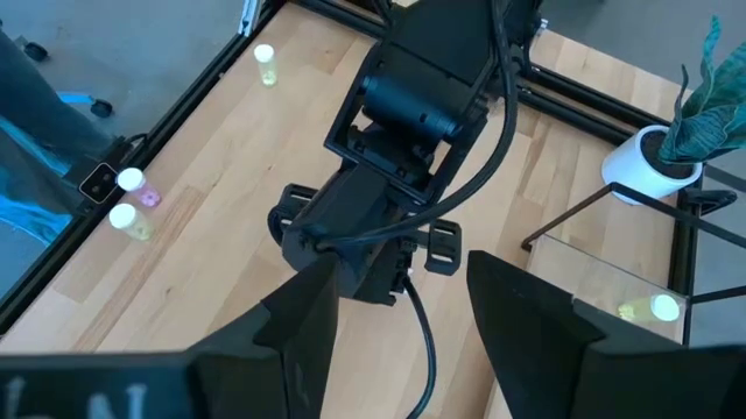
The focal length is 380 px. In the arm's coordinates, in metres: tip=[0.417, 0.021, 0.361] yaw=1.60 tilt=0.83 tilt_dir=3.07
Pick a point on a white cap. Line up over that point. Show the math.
White cap: at (131, 179)
Going straight down, the gripper lands at: (344, 361)
Offset right in the image ≈ -0.258 m
Offset up in the image ≈ 0.185 m
Image right, in the arm's axes = (cos(yaw), sin(yaw)) = (cos(1.60), sin(1.60)) = (-0.029, 1.000)
Image up, in the arm's axes = (-sin(yaw), cos(yaw)) = (-1.000, -0.029)
Move = offset right · image right + offset up · image up = -0.258 · (-0.029, 1.000) + 0.185 · (-1.000, -0.029) = (-0.178, -0.263) m
New position = tip + move = (0.417, 0.021) + (-0.178, -0.263) = (0.239, -0.242) m
Distance to move = √((-0.178)² + (-0.263)²) = 0.318 m
Lined up before the move (within 0.02 m)? 0.318 ≥ 0.02, so no
